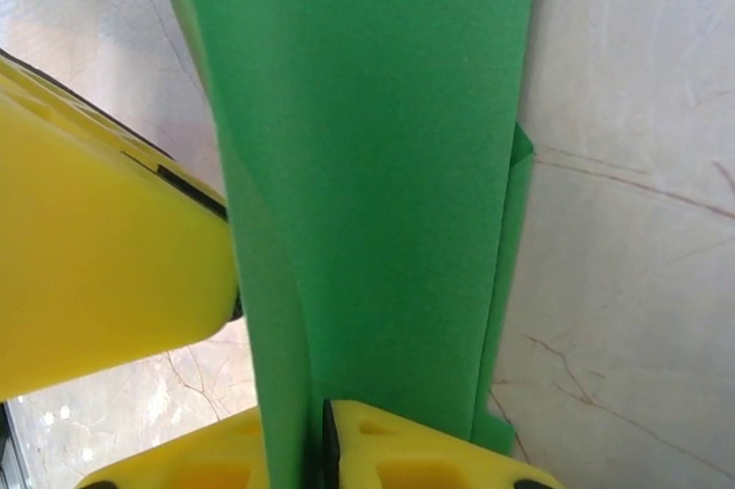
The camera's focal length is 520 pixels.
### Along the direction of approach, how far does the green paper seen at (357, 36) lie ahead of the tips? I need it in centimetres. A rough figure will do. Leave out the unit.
2

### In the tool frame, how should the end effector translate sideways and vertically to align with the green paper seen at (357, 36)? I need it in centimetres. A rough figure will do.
1 to the right; 6 up

